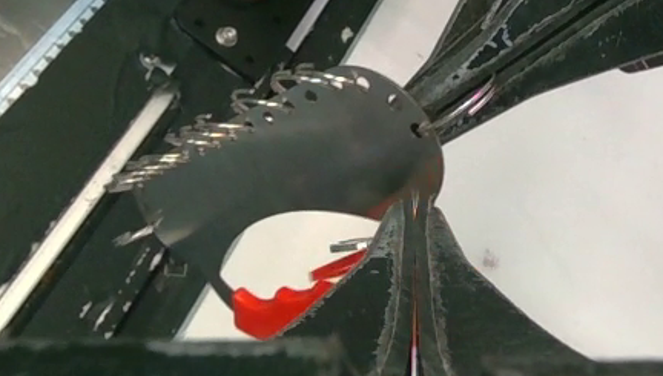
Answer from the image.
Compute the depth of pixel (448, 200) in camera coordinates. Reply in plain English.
The distance from the camera to pixel (448, 200) is 0.526 m.
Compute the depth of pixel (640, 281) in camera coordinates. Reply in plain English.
The distance from the camera to pixel (640, 281) is 0.607 m.
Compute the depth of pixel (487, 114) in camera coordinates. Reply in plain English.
The distance from the camera to pixel (487, 114) is 0.158 m.
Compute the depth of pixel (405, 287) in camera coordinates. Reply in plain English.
The distance from the camera to pixel (405, 287) is 0.097 m.
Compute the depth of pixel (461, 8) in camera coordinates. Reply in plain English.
The distance from the camera to pixel (461, 8) is 0.184 m.
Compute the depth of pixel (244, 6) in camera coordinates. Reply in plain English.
The distance from the camera to pixel (244, 6) is 0.469 m.
